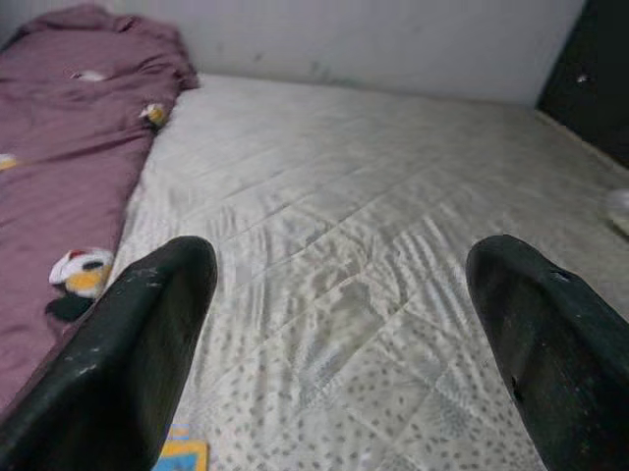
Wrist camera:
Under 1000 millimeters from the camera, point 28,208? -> yes
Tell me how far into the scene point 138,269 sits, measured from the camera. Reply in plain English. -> Judging by eye, point 138,269 is 76 millimeters from the camera.
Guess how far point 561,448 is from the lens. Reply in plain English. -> In camera coordinates, point 561,448 has a depth of 66 millimeters.
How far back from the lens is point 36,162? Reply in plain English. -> Measured from the camera, point 36,162 is 696 millimeters away.
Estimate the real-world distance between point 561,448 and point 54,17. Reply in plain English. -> From point 561,448 to point 54,17 it is 1403 millimeters.
